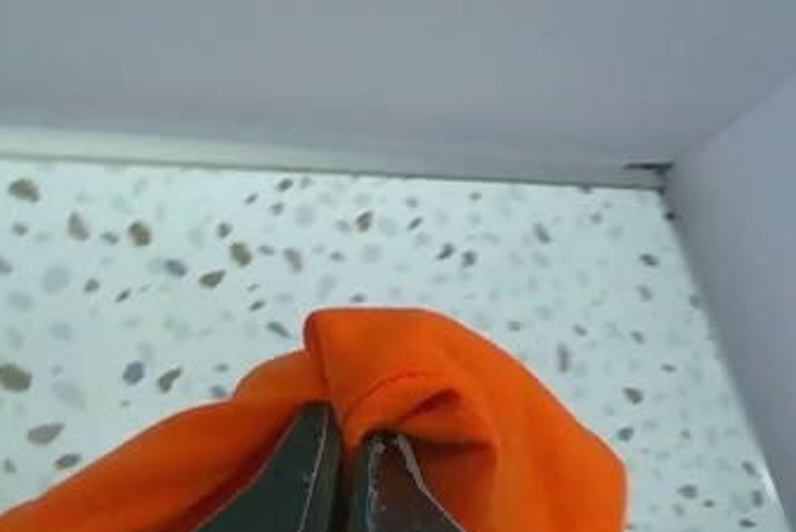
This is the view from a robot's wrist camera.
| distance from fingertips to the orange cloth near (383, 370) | 20 mm |
